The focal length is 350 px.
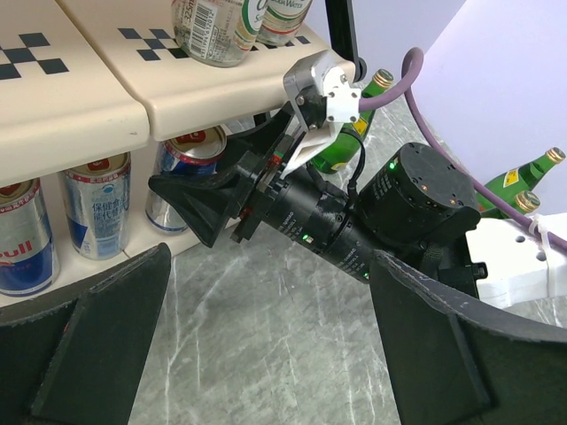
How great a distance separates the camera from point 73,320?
82mm

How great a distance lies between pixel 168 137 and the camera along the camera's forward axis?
0.734 feet

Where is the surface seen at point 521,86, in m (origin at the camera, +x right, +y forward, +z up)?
(0.510, 0.731, 0.274)

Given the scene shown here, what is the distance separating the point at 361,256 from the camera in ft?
0.892

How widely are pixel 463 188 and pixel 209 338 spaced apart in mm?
287

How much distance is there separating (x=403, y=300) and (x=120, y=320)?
0.087 metres

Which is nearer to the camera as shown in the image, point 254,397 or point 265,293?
point 254,397

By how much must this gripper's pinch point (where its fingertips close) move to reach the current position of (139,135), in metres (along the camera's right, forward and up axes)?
(-0.079, 0.056, 0.065)

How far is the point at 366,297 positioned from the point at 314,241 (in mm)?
246

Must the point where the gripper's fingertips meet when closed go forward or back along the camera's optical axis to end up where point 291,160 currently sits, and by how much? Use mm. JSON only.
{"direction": "forward", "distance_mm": 91}

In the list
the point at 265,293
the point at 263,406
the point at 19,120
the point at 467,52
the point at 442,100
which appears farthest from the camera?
the point at 442,100

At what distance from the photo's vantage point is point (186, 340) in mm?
361

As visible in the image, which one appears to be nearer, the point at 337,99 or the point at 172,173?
the point at 337,99

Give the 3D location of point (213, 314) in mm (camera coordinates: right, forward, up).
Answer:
(-77, 387, -112)

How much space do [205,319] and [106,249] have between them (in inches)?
5.00

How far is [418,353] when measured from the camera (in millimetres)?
96

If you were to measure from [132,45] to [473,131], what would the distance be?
822mm

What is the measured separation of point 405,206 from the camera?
8.91 inches

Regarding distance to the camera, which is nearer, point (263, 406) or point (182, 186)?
point (182, 186)

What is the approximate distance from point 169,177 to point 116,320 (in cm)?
19.8

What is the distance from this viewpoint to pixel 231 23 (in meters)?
0.232

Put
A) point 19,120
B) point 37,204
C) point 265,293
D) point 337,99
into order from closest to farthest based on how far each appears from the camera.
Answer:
point 19,120 → point 337,99 → point 37,204 → point 265,293

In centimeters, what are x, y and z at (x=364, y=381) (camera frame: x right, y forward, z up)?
(9.8, 41.2, -19.9)

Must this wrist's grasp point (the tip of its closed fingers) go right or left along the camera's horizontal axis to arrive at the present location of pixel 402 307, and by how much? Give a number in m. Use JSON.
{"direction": "right", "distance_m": 0.044}

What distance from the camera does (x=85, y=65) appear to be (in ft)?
0.680

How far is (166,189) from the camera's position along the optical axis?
0.962 feet

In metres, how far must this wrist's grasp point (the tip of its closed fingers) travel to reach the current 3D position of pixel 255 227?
0.129
